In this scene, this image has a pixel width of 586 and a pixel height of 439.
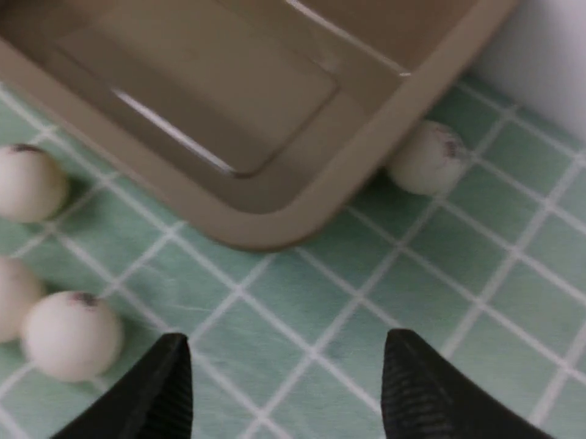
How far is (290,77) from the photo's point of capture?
0.346m

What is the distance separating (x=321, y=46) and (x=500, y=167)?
0.135 m

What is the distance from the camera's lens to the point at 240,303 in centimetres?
27.8

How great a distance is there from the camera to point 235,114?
0.326 meters

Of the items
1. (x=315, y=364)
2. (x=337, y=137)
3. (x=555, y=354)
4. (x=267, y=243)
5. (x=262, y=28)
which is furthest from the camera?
(x=262, y=28)

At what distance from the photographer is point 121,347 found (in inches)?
10.23

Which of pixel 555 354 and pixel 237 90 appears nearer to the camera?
pixel 555 354

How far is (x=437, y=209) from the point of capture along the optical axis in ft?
1.060

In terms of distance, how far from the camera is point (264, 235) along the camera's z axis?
19.1 centimetres

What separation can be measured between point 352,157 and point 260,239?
2.11 inches

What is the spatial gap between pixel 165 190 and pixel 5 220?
0.437ft

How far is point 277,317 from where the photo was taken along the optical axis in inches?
10.95

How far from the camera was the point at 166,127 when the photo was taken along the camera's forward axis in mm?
315

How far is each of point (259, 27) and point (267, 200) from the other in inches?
5.15

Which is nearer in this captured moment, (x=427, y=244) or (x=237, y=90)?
(x=427, y=244)

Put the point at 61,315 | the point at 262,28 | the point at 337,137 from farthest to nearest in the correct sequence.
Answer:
the point at 262,28, the point at 337,137, the point at 61,315

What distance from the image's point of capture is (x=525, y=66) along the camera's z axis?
1.075 feet

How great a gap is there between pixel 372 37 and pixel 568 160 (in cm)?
14.3

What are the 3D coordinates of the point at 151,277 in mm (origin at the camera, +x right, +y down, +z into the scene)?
(-72, 29, 278)

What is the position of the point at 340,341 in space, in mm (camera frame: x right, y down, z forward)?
(24, 61, 277)

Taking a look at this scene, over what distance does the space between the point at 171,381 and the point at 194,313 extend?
180mm

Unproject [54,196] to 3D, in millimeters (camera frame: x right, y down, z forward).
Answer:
(-123, -12, 281)

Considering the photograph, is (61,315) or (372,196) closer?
(61,315)
